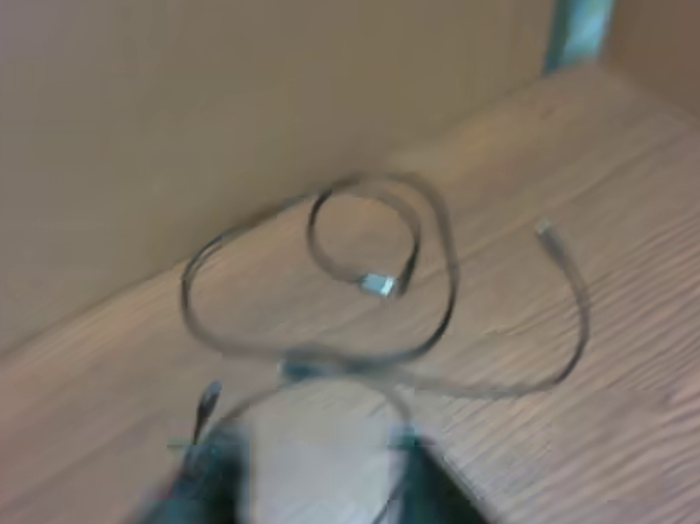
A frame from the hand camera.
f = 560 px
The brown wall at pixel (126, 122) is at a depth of 481mm.
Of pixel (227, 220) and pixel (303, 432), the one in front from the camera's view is pixel (303, 432).
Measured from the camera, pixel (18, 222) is 492mm away.
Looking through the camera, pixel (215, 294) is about 590mm away.
